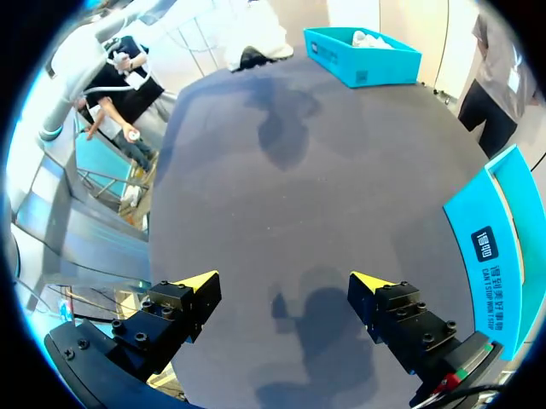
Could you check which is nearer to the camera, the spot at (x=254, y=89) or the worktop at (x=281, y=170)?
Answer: Looking at the spot at (x=254, y=89) and the worktop at (x=281, y=170), the camera sits closer to the worktop at (x=281, y=170).
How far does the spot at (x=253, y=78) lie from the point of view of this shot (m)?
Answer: The spot at (x=253, y=78) appears at a camera distance of 0.541 m.
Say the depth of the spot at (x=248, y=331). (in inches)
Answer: The spot at (x=248, y=331) has a depth from the camera of 9.6 in.
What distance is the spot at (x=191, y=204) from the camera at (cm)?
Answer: Along the camera's viewing axis, the spot at (x=191, y=204) is 36.3 cm out.
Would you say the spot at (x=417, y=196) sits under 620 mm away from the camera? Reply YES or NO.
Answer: YES
